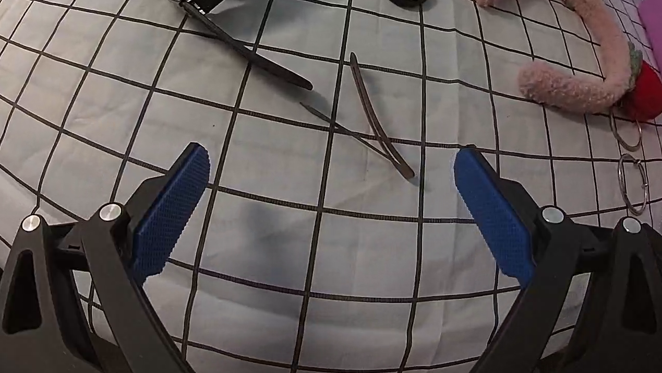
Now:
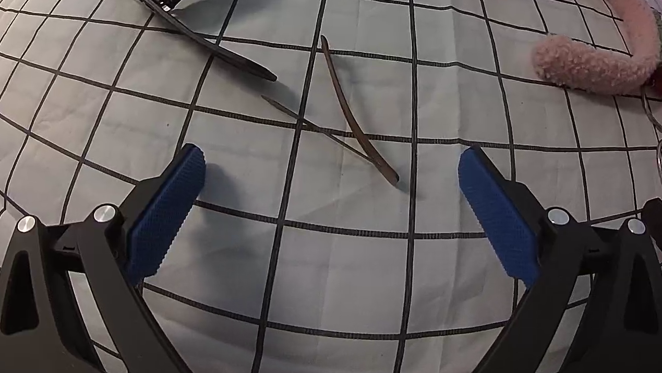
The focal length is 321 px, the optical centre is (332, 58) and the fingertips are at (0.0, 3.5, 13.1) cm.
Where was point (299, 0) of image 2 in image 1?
[326, 14]
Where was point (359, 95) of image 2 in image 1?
[379, 104]
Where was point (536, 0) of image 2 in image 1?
[525, 24]
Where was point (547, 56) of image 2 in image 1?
[532, 78]
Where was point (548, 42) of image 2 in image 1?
[533, 66]
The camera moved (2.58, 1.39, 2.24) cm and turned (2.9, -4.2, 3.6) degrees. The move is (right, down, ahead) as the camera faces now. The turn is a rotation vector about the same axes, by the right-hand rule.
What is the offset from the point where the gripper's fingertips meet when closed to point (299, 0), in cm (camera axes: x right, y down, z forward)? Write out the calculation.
Match in image 1: (326, 14)
Lens distortion: small
Without the rotation = (326, 14) rotated by (-2.9, 4.2, -3.6) degrees = (347, 30)
Disparity in x = 347 - 299 = 48 px
Pixels from centre = 347 - 332 = 15 px
Depth = (focal length * move right - pixels from centre * move ahead) / disparity = (321 * 2.58 - 15 * 2.24) / 48 = (828.18 - 33.6) / 48 = 794.58 / 48 = 16.6 cm
Right of the camera = (x - centre x) * depth / focal length = (299 - 332) * 16.6 / 321 = -1.7 cm
Down from the camera = (y - centre y) * depth / focal length = (0 - 58) * 16.6 / 321 = -3.0 cm
From the fingertips = (right, down, depth) - fingertips = (-1.7, -3.0, 16.6) - (0.0, 3.5, 13.1) = (-1.7, -6.5, 3.5) cm
Between the fingers? no
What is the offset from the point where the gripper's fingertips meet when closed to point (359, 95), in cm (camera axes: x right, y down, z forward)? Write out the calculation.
Match in image 1: (379, 104)
Lens distortion: small
Without the rotation = (379, 104) rotated by (-2.9, 4.2, -3.6) degrees = (407, 118)
Disparity in x = 407 - 359 = 48 px
Pixels from centre = 407 - 332 = 75 px
Depth = (focal length * move right - pixels from centre * move ahead) / disparity = (321 * 2.58 - 75 * 2.24) / 48 = (828.18 - 168) / 48 = 660.18 / 48 = 13.8 cm
Right of the camera = (x - centre x) * depth / focal length = (359 - 332) * 13.8 / 321 = 1.2 cm
Down from the camera = (y - centre y) * depth / focal length = (95 - 58) * 13.8 / 321 = 1.6 cm
From the fingertips = (right, down, depth) - fingertips = (1.2, 1.6, 13.8) - (0.0, 3.5, 13.1) = (1.2, -1.9, 0.7) cm
Between the fingers? maybe
